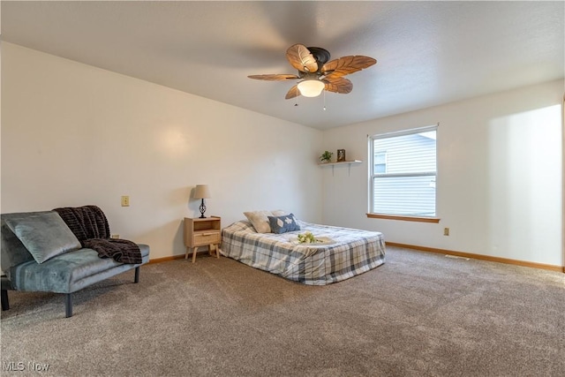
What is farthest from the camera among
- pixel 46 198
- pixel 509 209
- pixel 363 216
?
pixel 363 216

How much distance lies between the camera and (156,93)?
11.8ft

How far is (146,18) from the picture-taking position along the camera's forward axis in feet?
7.20

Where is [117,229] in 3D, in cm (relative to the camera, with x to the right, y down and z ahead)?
(-205, 52, 328)

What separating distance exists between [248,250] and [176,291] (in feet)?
3.73

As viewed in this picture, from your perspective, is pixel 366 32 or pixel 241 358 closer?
pixel 241 358

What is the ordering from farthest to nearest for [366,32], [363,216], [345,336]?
[363,216]
[366,32]
[345,336]

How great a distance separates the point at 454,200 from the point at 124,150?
4843 millimetres

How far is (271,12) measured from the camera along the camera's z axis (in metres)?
2.09

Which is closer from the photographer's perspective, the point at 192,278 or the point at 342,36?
the point at 342,36

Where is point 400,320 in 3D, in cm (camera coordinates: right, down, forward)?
(92, 103, 206)

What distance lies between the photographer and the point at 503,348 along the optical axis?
67.1 inches

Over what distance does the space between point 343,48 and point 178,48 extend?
1.65 m

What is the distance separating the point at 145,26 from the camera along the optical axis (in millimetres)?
2301

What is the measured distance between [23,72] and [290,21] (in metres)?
2.76

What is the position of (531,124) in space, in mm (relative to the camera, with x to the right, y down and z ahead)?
(3346, -856, 3551)

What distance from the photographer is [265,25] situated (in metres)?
2.24

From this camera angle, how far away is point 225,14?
213 cm

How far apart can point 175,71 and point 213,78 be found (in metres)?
0.45

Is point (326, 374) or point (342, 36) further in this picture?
point (342, 36)

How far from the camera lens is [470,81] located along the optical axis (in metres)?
3.38

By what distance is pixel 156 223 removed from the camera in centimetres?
360

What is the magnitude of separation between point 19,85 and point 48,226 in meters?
1.55
